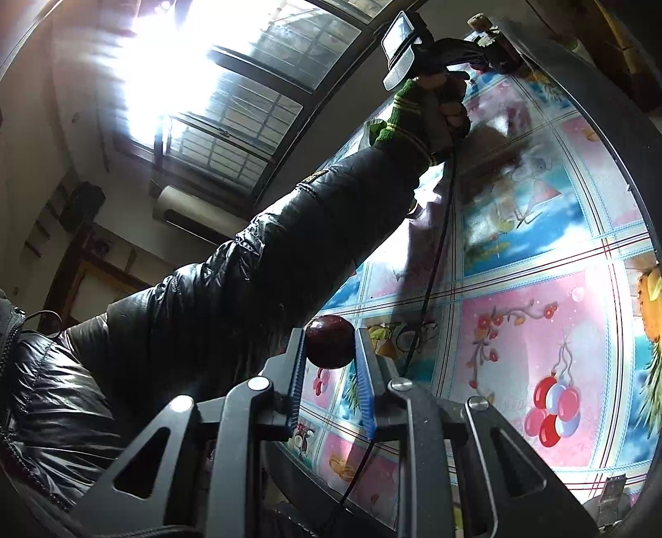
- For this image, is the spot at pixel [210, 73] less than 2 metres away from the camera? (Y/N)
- Y
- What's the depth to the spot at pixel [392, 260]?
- Its depth is about 30.0 centimetres.
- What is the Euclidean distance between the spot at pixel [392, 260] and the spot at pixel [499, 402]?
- Estimated: 20.6 centimetres.
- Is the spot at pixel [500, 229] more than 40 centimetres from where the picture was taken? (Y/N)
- N
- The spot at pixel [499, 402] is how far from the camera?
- The depth is 12.3 centimetres.
